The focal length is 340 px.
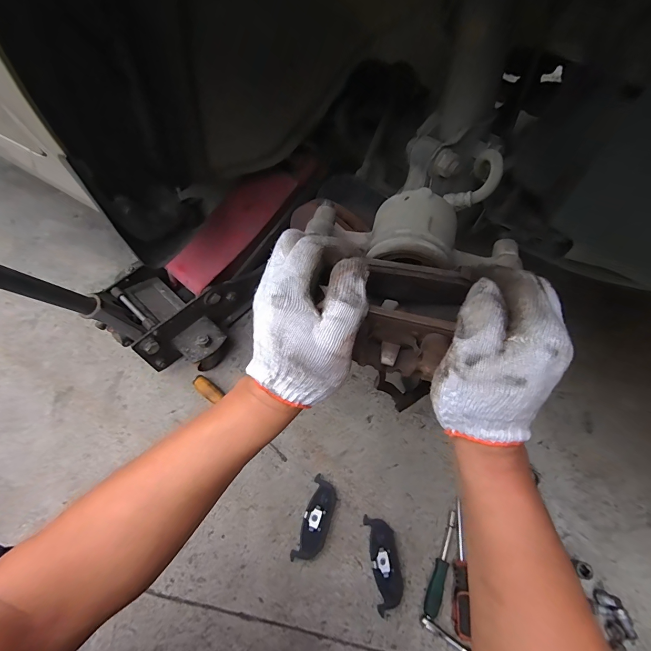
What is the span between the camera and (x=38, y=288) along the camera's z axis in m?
0.55

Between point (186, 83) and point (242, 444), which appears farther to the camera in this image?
point (186, 83)

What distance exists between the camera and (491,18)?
28.9cm

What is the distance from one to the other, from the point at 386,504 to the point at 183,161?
2.290 ft

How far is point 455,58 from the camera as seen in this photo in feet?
1.07

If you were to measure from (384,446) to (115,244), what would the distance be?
0.91 metres

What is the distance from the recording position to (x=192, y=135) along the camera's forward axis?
21.00 inches

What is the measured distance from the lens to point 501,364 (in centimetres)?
20.9

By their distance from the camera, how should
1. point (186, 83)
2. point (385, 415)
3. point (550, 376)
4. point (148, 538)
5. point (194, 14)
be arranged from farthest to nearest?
point (385, 415)
point (186, 83)
point (194, 14)
point (148, 538)
point (550, 376)

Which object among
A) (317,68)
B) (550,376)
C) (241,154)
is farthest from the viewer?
(241,154)

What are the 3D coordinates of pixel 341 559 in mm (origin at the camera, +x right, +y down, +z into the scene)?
(28, 412, 602)

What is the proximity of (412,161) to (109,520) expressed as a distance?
431mm

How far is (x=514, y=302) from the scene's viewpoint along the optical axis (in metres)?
0.23

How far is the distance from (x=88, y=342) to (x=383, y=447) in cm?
72.6

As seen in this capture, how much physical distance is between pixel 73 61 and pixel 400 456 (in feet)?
2.46

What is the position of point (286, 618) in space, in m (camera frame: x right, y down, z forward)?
(-0.065, 0.482, 0.564)

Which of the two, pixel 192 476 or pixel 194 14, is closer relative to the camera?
pixel 192 476

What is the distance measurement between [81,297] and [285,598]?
627 millimetres

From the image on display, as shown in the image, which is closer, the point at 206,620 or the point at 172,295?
the point at 206,620

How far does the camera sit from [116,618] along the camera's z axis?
1.821 feet

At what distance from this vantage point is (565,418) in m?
0.71

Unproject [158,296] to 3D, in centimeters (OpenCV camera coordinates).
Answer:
(-37.3, -6.4, 76.3)

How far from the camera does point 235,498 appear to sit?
64.1 cm
